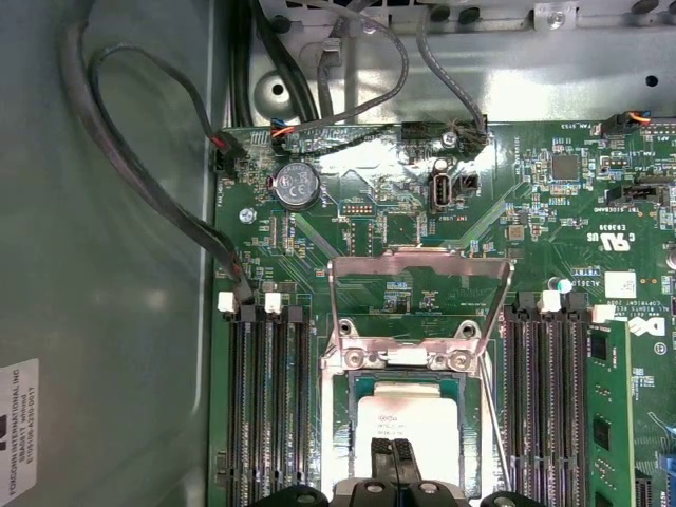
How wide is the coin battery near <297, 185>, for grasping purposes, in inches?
roughly 0.8 inches
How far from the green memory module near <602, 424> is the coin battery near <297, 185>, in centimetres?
roughly 16.7 centimetres
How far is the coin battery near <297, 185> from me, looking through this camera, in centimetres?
roughly 19.0 centimetres
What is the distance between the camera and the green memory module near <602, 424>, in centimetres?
roughly 17.6 centimetres
